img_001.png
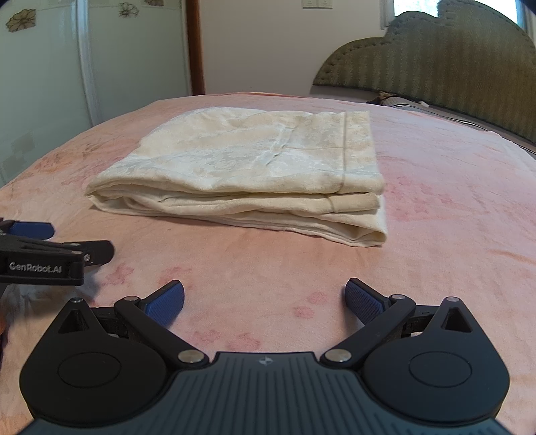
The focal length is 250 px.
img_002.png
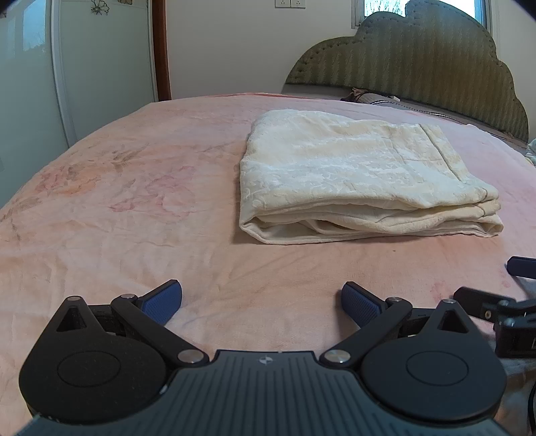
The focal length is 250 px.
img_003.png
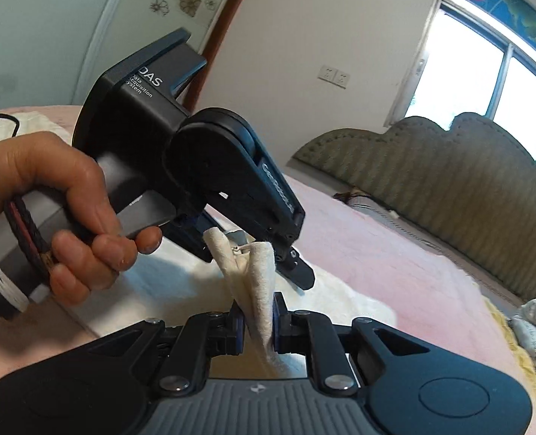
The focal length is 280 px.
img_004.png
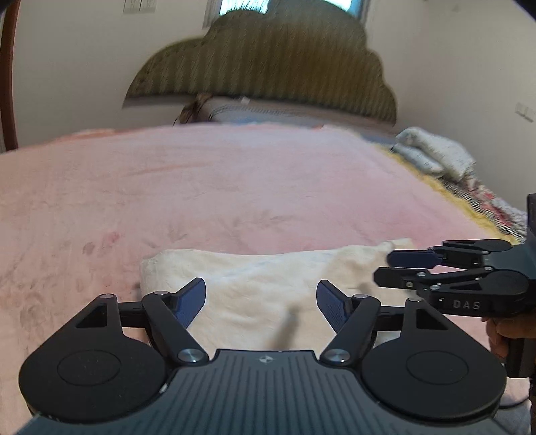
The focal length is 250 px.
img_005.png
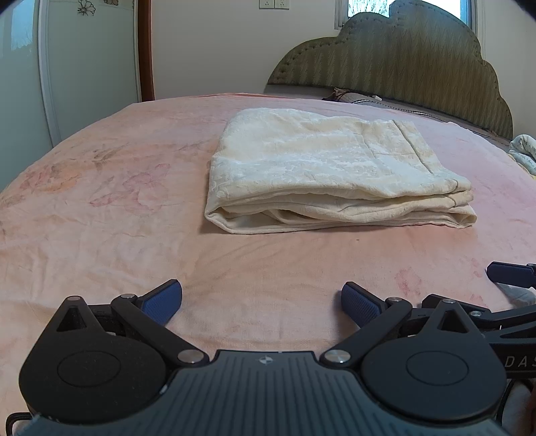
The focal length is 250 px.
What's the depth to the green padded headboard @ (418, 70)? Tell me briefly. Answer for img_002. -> 1071 mm.
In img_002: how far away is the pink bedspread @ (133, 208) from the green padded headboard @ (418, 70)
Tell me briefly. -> Just about 1614 mm.
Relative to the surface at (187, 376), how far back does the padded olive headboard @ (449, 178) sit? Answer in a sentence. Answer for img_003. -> The padded olive headboard @ (449, 178) is 1233 mm farther back.
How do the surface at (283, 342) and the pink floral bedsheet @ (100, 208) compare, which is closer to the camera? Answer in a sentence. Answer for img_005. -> That would be the surface at (283, 342).
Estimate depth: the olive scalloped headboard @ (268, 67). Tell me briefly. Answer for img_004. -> Approximately 1212 mm.
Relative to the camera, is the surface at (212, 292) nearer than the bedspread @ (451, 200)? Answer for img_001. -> Yep
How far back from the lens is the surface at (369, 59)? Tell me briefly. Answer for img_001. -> Roughly 1041 mm from the viewpoint.
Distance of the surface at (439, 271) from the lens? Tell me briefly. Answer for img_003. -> About 618 mm from the camera.
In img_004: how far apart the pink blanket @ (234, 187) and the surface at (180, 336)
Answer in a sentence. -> My estimate is 309 mm.
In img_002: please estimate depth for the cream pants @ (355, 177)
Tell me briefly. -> Close to 173 mm.
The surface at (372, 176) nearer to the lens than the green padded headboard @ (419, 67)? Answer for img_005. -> Yep
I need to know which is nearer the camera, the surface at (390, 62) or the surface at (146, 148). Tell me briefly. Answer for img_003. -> the surface at (146, 148)
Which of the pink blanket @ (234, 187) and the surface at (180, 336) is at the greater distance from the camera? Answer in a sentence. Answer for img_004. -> The pink blanket @ (234, 187) is farther.
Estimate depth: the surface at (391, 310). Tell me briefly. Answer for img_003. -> Approximately 359 mm.
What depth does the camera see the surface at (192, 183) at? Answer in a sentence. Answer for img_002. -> The depth is 239 mm.
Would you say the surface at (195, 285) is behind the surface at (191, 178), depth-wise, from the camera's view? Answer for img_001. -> Nope
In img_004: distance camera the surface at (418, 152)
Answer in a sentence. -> I'd say 883 mm.
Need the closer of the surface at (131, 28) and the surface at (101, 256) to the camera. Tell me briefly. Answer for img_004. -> Looks like the surface at (101, 256).
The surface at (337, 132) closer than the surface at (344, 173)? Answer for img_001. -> Nope
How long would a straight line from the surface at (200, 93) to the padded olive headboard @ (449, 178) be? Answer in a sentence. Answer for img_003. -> They're about 1548 mm apart.
